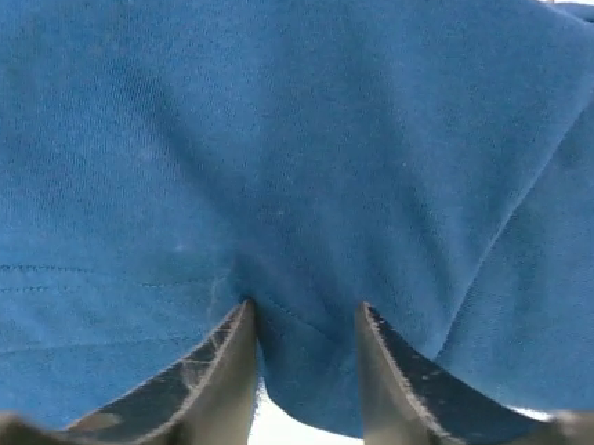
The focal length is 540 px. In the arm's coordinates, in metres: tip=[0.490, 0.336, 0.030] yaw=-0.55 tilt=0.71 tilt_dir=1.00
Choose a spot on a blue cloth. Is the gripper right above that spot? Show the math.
Blue cloth: pixel (149, 118)
Going straight down, the gripper lands at: (304, 313)
Gap right in the image ≈ -0.039 m
Gap up in the image ≈ 0.055 m
Image right, in the arm's axes = (cos(yaw), sin(yaw)) = (cos(-0.55), sin(-0.55)) = (0.853, -0.523)
Image up, in the arm's axes = (-sin(yaw), cos(yaw)) = (0.523, 0.853)
Move = gap right * image right + gap up * image up = -0.039 * (0.853, -0.523) + 0.055 * (0.523, 0.853) = (-0.005, 0.067) m
New position = tip + move = (0.490, 0.336) + (-0.005, 0.067) = (0.485, 0.403) m
Distance to move = sqrt((-0.005)^2 + 0.067^2) = 0.067 m
Lined up (within 0.02 m)? 0.067 >= 0.02, so no
